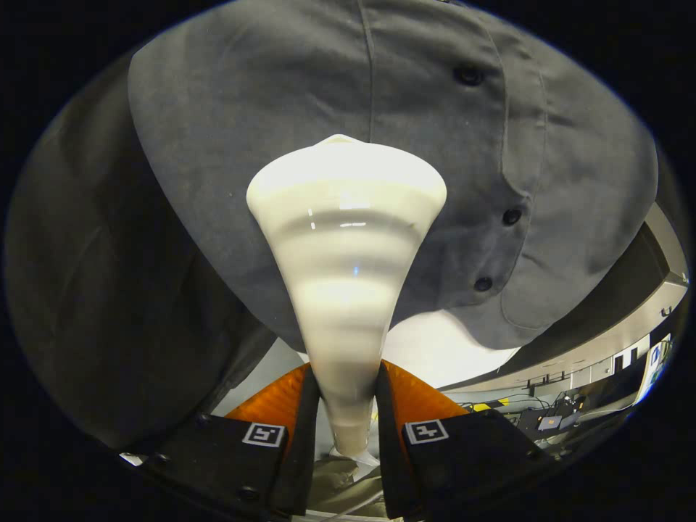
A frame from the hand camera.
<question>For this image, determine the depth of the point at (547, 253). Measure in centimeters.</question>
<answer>about 14.7cm</answer>
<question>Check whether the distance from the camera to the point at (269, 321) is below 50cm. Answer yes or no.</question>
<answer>yes</answer>
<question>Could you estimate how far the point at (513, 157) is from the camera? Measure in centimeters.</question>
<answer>about 10.2cm</answer>
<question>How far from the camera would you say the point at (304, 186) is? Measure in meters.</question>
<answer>about 0.108m</answer>
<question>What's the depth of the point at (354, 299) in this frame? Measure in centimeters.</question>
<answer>about 11.5cm</answer>
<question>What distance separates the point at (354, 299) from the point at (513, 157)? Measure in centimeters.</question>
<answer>about 13.3cm</answer>
